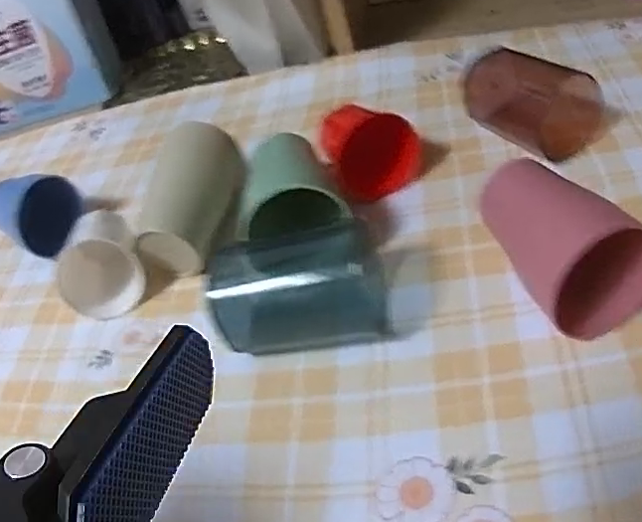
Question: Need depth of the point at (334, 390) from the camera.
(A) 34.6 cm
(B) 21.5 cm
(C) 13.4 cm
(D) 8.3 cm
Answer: (A)

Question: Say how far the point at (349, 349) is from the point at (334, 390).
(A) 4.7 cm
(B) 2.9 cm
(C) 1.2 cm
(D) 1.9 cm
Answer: (B)

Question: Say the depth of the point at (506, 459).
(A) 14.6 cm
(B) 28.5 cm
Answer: (B)

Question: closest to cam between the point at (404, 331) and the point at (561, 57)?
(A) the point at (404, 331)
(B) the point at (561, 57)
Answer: (A)

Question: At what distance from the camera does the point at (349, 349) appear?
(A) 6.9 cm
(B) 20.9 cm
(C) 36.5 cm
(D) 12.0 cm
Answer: (C)

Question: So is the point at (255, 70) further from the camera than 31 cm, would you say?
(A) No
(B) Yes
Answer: (B)

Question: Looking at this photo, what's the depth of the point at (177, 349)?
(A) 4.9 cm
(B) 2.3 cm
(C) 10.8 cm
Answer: (C)

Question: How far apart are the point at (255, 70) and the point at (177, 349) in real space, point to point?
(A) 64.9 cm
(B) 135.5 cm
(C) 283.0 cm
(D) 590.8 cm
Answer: (A)

